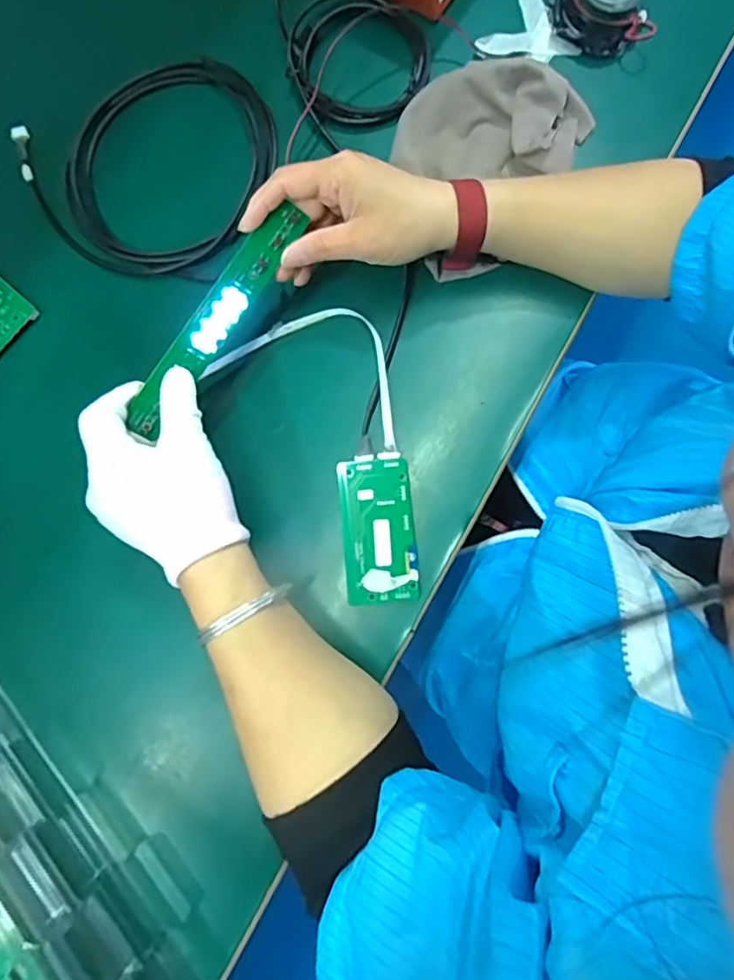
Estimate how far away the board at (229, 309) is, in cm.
40.2
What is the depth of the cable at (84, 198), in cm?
48.7
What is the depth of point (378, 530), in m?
0.416
